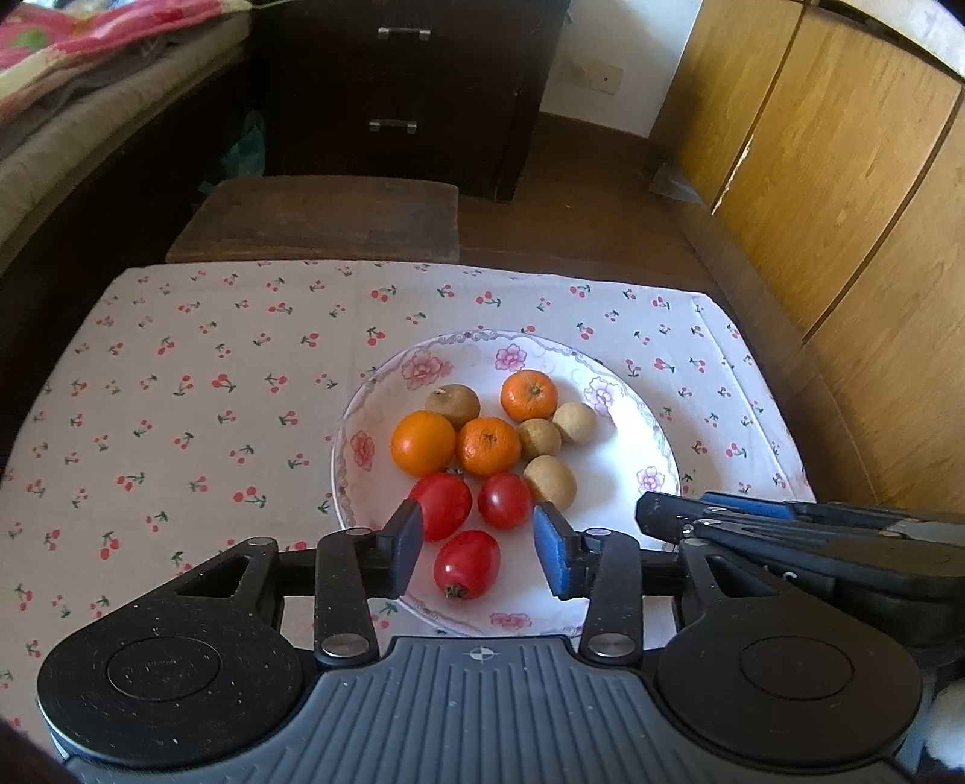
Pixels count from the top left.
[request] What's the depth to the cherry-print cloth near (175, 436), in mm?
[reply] Estimated at 233 millimeters.
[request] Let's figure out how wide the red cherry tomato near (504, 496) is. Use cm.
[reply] I'd say 2.8 centimeters.
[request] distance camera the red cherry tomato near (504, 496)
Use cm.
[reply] It's about 22.2 centimeters away.
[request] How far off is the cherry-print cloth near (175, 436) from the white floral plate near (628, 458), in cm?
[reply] Close to 27.9 centimeters.
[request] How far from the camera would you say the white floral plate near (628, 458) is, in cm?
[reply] Maybe 26.2 centimeters.
